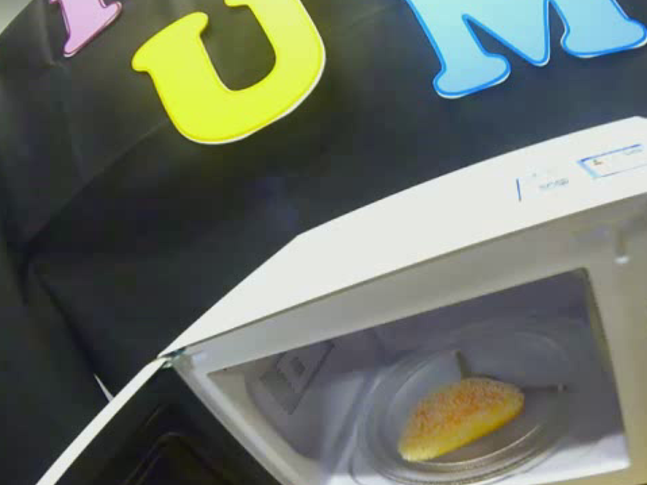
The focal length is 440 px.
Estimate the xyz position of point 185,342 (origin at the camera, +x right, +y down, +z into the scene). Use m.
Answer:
(-0.105, 0.078, 0.304)

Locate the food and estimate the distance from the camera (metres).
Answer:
(459,418), 0.341 metres

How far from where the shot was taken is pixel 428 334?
0.518m

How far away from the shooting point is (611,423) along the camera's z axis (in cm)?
25.1

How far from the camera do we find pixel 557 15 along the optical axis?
0.479 meters

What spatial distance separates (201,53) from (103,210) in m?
0.356

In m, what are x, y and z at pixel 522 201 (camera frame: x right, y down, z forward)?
(0.106, -0.029, 0.219)

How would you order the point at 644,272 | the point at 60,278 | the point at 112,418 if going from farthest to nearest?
the point at 60,278
the point at 112,418
the point at 644,272

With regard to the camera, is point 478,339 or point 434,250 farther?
point 478,339

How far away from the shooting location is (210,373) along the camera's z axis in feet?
0.992

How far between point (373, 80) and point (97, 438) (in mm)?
560

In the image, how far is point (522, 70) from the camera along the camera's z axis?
515 millimetres

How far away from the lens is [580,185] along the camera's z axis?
200 millimetres

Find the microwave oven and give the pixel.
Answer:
[581,331]

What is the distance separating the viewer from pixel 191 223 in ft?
2.312

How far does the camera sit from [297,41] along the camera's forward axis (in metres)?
0.582

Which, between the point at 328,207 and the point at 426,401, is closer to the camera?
the point at 426,401

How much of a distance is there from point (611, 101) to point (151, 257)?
78.1 centimetres

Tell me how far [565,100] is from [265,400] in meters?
0.557
